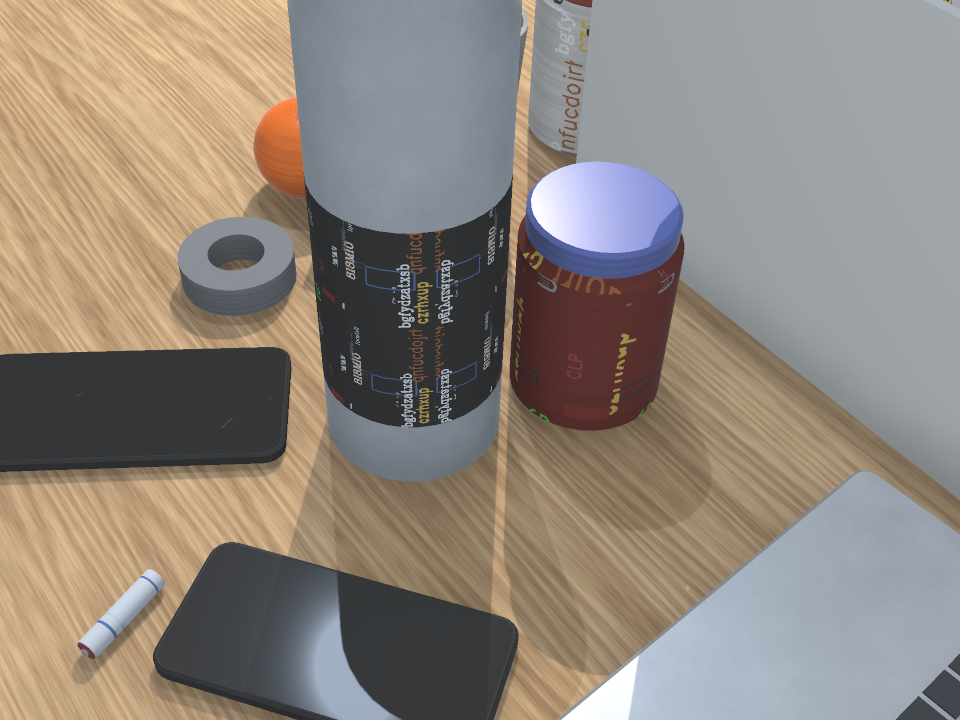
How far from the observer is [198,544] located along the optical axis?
1.790ft

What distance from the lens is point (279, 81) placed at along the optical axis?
32.55 inches

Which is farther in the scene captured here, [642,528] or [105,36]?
[105,36]

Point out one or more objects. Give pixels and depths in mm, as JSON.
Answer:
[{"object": "jar", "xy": [594, 294], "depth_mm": 529}]

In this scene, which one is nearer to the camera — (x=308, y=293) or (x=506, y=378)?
(x=506, y=378)

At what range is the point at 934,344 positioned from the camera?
54.8 centimetres

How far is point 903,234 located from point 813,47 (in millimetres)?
94

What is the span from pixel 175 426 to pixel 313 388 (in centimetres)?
7.4

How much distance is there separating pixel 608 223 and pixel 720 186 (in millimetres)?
119

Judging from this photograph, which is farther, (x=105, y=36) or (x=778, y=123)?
(x=105, y=36)

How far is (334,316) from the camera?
517mm

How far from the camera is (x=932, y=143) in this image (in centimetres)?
50.3

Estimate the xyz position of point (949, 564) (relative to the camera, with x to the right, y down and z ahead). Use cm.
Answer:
(21.3, 9.3, 53.4)

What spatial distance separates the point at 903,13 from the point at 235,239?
1.237 ft

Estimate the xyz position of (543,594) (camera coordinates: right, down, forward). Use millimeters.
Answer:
(29, 106, 531)

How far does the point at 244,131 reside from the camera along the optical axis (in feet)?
2.57

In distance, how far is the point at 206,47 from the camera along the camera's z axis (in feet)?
2.81

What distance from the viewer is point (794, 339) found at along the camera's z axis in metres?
0.63
